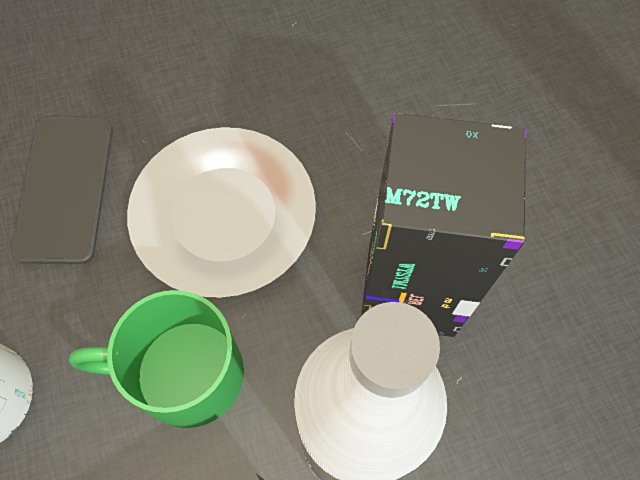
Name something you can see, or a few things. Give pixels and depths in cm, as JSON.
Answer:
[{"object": "bottle", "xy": [372, 398], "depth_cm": 24.5}, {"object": "box", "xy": [446, 216], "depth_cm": 35.6}]

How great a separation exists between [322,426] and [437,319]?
0.211 metres

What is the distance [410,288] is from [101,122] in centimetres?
33.5

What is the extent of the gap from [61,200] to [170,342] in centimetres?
16.1

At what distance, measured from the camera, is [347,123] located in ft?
2.006

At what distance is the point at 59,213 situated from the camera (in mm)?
566

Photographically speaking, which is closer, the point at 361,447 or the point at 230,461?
the point at 361,447

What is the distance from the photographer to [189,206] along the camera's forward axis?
1.881 ft

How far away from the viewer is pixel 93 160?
586 mm

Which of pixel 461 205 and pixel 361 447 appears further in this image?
pixel 461 205

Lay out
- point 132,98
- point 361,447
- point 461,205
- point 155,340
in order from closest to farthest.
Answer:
point 361,447 < point 461,205 < point 155,340 < point 132,98

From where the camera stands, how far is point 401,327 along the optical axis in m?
0.226

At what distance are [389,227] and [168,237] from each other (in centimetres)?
26.1

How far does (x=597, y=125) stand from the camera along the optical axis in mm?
611

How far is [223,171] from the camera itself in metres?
0.587

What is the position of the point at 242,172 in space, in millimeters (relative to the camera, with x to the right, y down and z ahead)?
(-69, -60, 587)

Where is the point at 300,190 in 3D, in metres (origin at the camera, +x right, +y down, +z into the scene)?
(-0.017, -0.043, 0.570)

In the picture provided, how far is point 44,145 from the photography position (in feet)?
1.942
